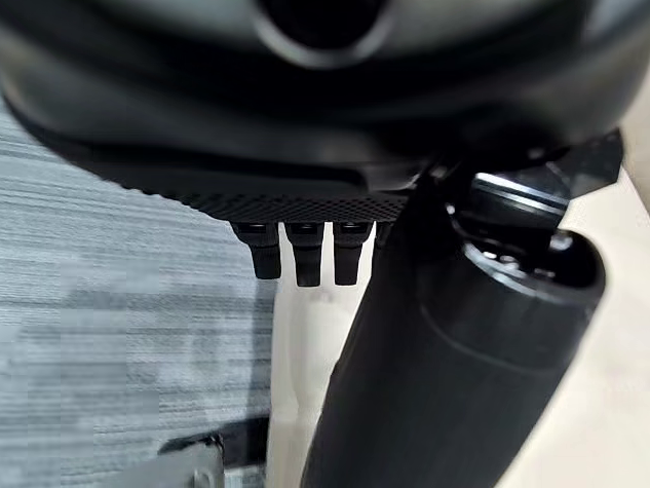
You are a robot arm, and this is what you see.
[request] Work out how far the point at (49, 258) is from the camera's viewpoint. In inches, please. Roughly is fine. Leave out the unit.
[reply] 26
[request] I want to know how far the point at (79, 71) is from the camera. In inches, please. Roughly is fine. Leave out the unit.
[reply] 2
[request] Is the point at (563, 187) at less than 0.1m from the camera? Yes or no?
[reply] yes
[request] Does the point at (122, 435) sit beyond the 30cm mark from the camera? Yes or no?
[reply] yes
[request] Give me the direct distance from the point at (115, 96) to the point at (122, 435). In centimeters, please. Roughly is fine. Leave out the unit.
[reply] 72
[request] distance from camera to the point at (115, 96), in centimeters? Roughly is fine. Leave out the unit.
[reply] 5
